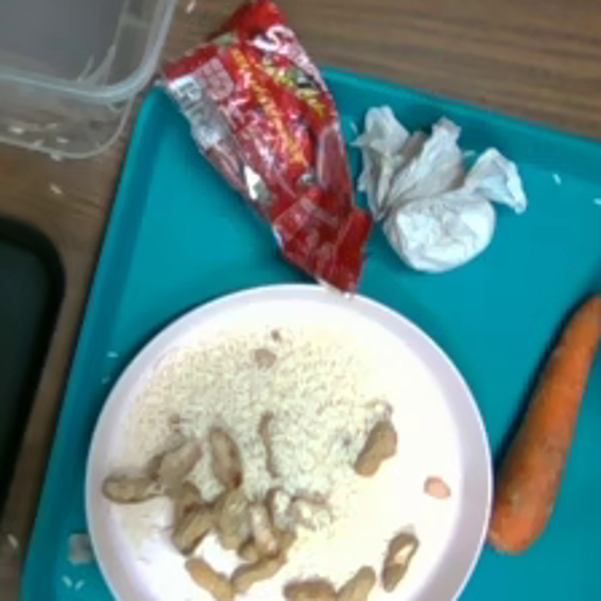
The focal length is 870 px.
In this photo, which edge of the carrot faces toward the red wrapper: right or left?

Left.

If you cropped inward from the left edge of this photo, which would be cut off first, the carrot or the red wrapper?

The red wrapper.

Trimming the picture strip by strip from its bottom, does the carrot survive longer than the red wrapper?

No.

